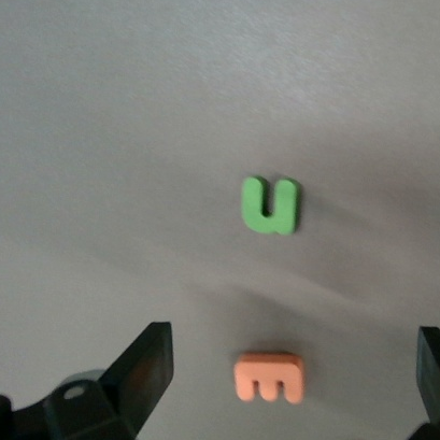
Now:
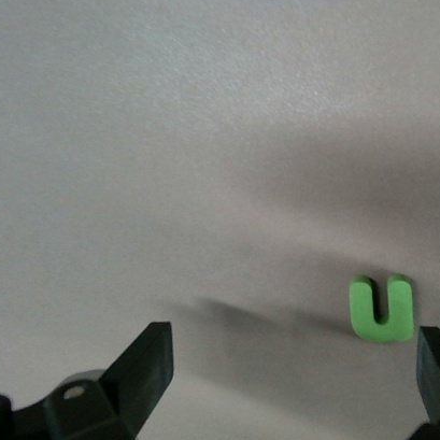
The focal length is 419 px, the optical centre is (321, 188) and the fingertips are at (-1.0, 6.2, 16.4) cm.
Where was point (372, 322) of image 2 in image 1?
[260, 214]
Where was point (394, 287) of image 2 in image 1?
[281, 187]
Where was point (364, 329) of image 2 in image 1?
[251, 220]
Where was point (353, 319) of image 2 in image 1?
[243, 210]
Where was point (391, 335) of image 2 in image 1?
[274, 227]
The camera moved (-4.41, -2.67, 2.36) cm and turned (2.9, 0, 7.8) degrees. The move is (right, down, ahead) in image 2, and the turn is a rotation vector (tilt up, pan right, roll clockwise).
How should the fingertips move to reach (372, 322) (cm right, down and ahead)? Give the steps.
Match in image 1: (260, 214)
Lens distortion: small
With the camera's turn undone = (260, 214) rotated by (-2.9, 0, -7.8) degrees = (265, 243)
Parallax in x = 265 - 372 = -107 px
Pixels from centre = 265 - 321 = -56 px
Depth = (focal length * move right - pixels from centre * move ahead) / parallax = (419 * (-4.41) - (-56) * 2.36) / (-107) = (-1847.79 - (-132.16)) / (-107) = -1715.63 / (-107) = 16.0 cm
Right of the camera = (x - centre x) * depth / focal length = (372 - 321) * 16.0 / 419 = 1.9 cm
Down from the camera = (y - centre y) * depth / focal length = (322 - 188) * 16.0 / 419 = 5.1 cm
Offset = (right, down, depth) - fingertips = (1.9, 5.1, 16.0) - (-1.0, 6.2, 16.4) = (2.9, -1.1, -0.4) cm
If I closed now, would that point be between the fingertips? maybe
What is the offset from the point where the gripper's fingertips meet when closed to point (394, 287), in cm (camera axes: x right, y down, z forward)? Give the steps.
Match in image 1: (281, 187)
Lens distortion: small
With the camera's turn undone = (281, 187) rotated by (-2.9, 0, -7.8) degrees = (283, 214)
Parallax in x = 283 - 394 = -111 px
Pixels from centre = 283 - 321 = -38 px
Depth = (focal length * move right - pixels from centre * move ahead) / parallax = (419 * (-4.41) - (-38) * 2.36) / (-111) = (-1847.79 - (-89.68)) / (-111) = -1758.11 / (-111) = 15.8 cm
Right of the camera = (x - centre x) * depth / focal length = (394 - 321) * 15.8 / 419 = 2.8 cm
Down from the camera = (y - centre y) * depth / focal length = (287 - 188) * 15.8 / 419 = 3.7 cm
Offset = (right, down, depth) - fingertips = (2.8, 3.7, 15.8) - (-1.0, 6.2, 16.4) = (3.8, -2.5, -0.6) cm
If I closed now, would that point be between the fingertips? no
